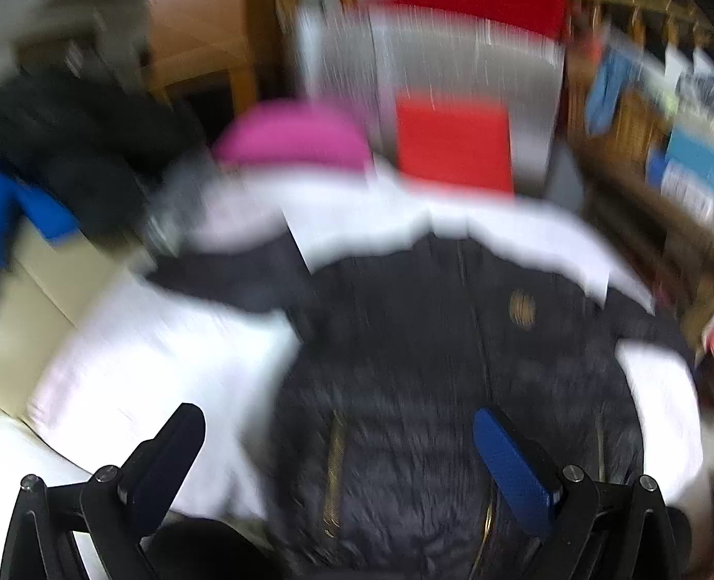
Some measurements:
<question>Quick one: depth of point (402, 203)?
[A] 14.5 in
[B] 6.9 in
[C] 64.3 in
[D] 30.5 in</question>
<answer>D</answer>
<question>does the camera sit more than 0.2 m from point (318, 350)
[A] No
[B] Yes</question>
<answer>B</answer>
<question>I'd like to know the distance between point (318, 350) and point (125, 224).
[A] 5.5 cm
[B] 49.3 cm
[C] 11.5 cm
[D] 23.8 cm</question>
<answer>B</answer>
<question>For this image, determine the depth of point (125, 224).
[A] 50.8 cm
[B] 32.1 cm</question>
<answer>A</answer>
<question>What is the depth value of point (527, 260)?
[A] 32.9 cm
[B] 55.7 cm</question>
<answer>B</answer>
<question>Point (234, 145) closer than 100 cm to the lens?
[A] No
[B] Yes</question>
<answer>B</answer>
